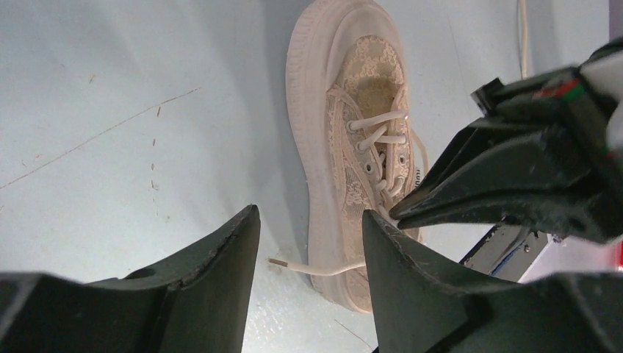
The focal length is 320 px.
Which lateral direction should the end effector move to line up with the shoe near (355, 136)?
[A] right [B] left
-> A
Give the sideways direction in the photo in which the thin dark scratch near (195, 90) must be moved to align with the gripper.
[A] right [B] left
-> A
